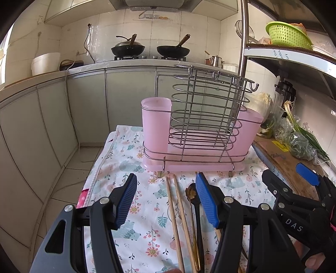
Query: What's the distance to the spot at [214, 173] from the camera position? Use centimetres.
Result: 31.1cm
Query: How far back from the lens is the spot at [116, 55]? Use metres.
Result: 0.916m
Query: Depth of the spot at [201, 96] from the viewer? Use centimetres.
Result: 98.2cm
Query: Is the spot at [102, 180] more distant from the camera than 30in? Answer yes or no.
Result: no
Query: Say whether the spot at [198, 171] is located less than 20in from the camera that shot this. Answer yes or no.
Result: yes
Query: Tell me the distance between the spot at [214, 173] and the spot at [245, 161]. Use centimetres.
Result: 13.1cm
